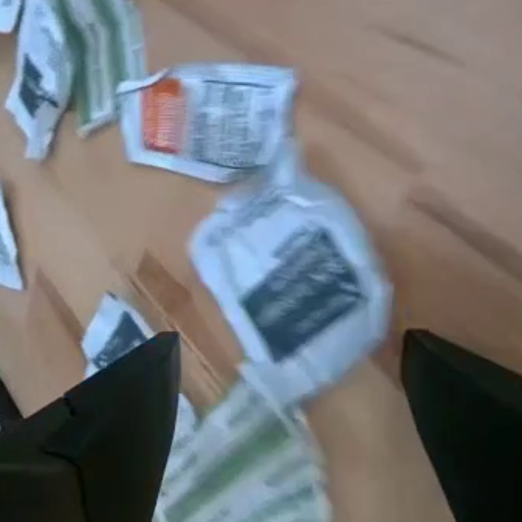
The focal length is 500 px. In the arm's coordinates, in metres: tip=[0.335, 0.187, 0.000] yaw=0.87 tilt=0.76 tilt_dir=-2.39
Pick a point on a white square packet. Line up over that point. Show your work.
White square packet: pixel (290, 287)
Where the gripper would land: (317, 339)
Gap right in the image ≈ -0.008 m
Gap up in the image ≈ 0.011 m
Image right, in the arm's axes = (cos(yaw), sin(yaw)) = (cos(0.87), sin(0.87)) = (0.645, 0.764)
Image up, in the arm's axes = (-sin(yaw), cos(yaw)) = (-0.764, 0.645)
Move = gap right * image right + gap up * image up = -0.008 * (0.645, 0.764) + 0.011 * (-0.764, 0.645) = (-0.014, 0.001) m
Goal = tip + move = (0.335, 0.187) + (-0.014, 0.001) = (0.321, 0.188) m
Distance to move = sqrt((-0.014)^2 + 0.001^2) = 0.014 m
Lined up already (within 0.02 m)? 0.014 < 0.02, so yes
